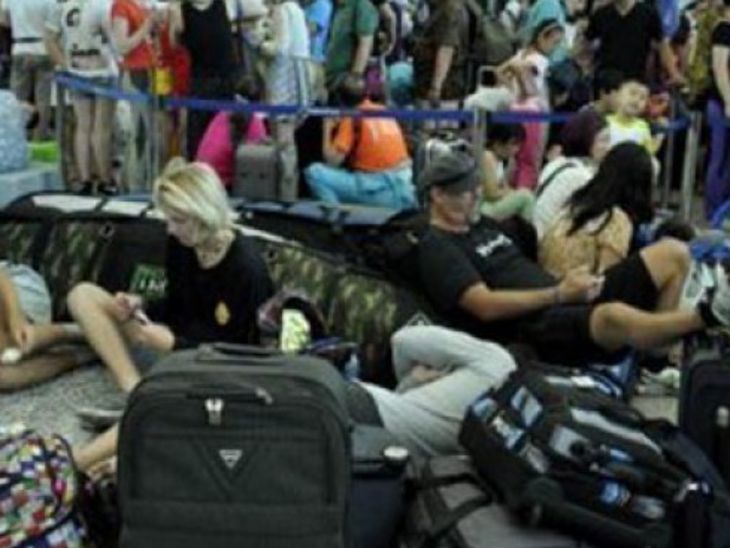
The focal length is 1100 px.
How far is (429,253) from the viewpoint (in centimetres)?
381

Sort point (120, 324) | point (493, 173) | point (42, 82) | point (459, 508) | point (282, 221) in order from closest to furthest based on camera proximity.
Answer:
1. point (459, 508)
2. point (120, 324)
3. point (282, 221)
4. point (493, 173)
5. point (42, 82)

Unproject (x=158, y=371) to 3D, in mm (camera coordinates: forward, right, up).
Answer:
(2166, -406, -191)

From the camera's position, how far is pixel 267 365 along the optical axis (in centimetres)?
220

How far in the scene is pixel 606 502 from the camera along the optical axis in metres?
2.39

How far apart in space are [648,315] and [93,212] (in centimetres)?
225

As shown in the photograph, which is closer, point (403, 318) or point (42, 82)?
point (403, 318)

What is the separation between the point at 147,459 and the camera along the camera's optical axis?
2.06 meters

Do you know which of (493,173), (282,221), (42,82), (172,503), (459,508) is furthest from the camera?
(42,82)

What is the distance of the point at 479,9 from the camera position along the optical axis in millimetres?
8445

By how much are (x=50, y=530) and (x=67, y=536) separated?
4 cm

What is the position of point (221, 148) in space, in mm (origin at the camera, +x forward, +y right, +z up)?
(6597, -862, 754)

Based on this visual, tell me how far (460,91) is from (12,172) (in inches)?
123

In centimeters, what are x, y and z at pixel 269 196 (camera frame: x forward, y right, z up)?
(630, -55, 44)

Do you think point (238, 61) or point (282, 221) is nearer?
point (282, 221)

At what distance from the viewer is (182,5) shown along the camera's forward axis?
699cm

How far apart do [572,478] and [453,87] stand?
18.4 ft

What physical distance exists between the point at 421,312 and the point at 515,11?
28.7 feet

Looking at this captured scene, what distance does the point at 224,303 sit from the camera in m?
3.63

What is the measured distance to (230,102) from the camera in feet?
21.1

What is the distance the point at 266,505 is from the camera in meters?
2.05

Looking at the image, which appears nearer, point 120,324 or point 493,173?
point 120,324

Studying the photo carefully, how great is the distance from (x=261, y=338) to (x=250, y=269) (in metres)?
0.23
